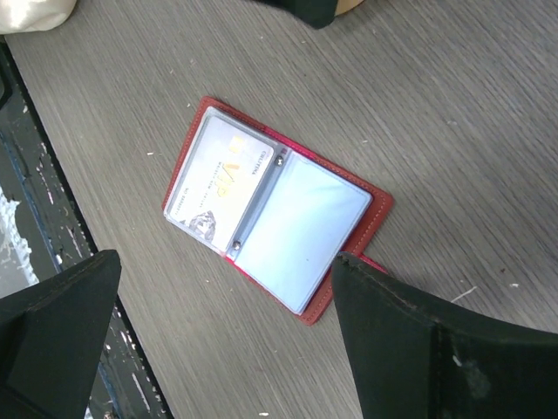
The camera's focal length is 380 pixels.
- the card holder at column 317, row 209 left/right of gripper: right
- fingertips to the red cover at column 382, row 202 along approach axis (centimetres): 7.0
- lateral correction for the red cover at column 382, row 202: right
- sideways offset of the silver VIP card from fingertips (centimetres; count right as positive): +0.4
